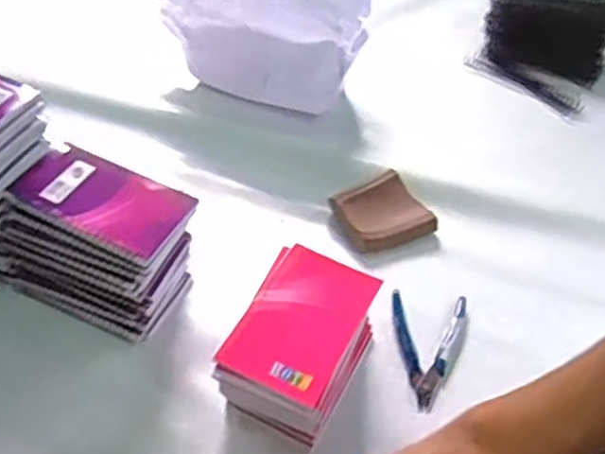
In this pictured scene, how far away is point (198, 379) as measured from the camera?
2.126ft

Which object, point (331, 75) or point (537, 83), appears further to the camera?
point (537, 83)

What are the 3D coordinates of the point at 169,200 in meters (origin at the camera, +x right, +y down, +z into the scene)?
(-0.114, -0.022, 0.628)

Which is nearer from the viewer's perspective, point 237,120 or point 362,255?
point 362,255

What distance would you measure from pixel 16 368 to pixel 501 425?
1.395 ft

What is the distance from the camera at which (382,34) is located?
47.82 inches

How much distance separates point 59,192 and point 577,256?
524mm

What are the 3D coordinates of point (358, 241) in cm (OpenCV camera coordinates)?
(5.8, 1.5, 75.6)

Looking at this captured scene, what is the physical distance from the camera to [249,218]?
0.787 metres

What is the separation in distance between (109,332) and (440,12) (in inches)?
31.68

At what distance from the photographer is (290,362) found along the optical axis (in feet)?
1.779

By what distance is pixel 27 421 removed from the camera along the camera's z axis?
58.3 cm

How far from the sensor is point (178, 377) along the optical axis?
0.643 meters

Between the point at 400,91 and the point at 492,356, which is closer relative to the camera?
the point at 492,356

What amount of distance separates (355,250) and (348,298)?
177 mm

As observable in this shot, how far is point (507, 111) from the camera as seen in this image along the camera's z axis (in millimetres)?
1001

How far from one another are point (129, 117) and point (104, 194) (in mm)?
261

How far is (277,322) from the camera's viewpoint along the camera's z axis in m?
0.562

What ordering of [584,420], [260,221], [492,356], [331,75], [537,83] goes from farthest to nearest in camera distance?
[537,83] > [331,75] > [260,221] > [492,356] > [584,420]

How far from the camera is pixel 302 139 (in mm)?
859

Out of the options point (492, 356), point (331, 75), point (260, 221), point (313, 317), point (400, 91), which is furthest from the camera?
point (400, 91)

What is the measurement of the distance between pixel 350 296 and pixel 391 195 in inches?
9.63

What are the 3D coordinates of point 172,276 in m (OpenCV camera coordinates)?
(-0.120, 0.046, 0.675)
